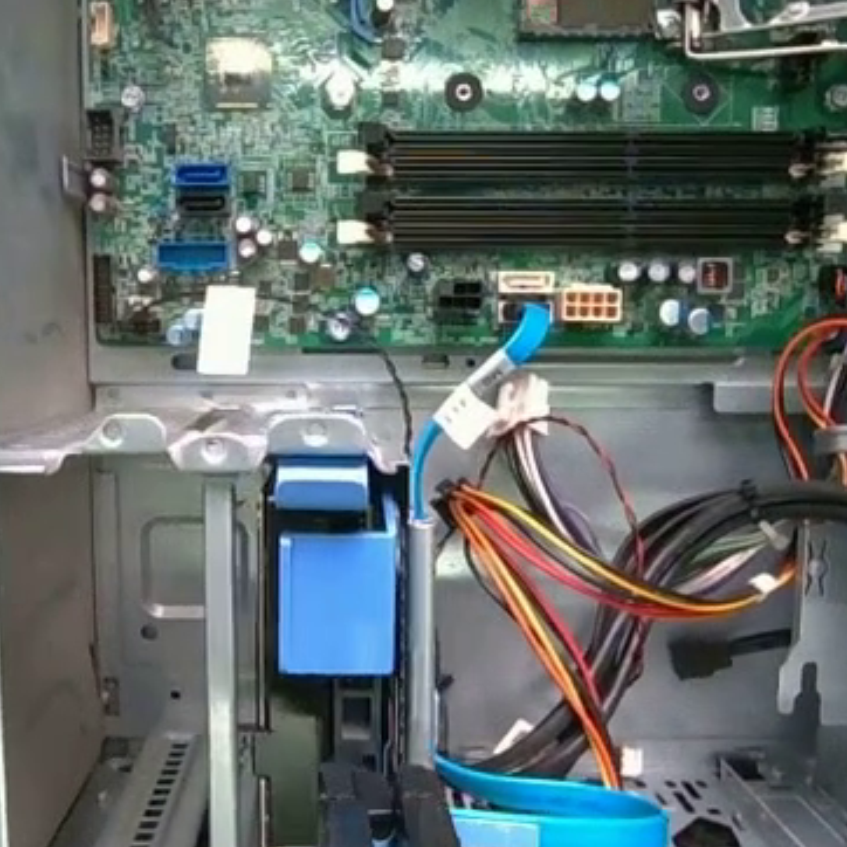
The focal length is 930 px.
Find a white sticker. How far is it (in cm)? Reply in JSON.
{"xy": [223, 354], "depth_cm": 24.1}
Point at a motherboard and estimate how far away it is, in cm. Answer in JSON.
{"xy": [405, 106], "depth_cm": 29.3}
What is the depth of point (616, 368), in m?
0.31
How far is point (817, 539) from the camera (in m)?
0.27
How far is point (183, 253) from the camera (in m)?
0.30
